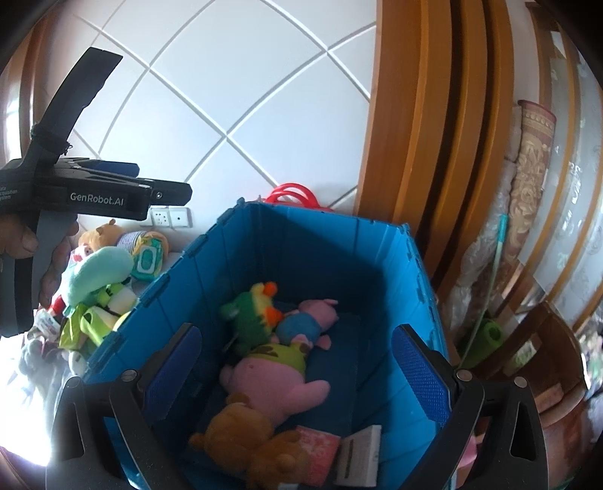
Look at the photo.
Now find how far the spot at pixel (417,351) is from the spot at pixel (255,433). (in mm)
327
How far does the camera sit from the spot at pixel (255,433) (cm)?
28.2
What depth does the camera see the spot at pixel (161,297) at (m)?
0.292
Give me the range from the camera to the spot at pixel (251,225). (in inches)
22.7
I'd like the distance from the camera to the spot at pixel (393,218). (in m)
0.691
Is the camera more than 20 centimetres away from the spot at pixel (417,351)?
No.
